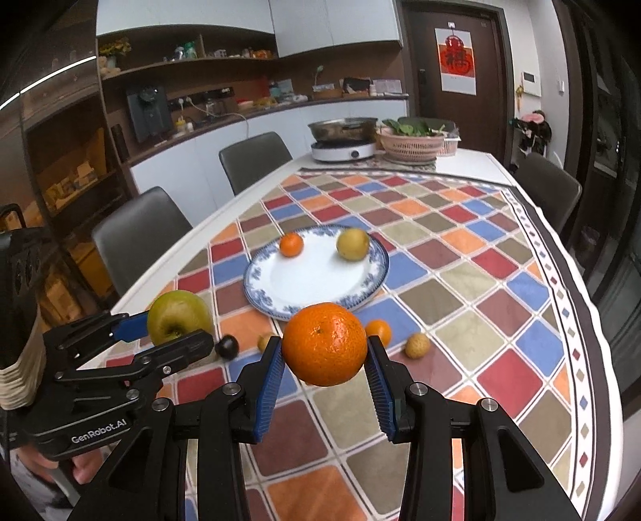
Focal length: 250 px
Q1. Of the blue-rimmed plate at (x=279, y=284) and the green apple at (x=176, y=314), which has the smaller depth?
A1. The green apple.

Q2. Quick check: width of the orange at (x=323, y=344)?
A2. Around 37 millimeters.

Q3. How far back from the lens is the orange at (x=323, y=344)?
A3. Around 98 millimeters.

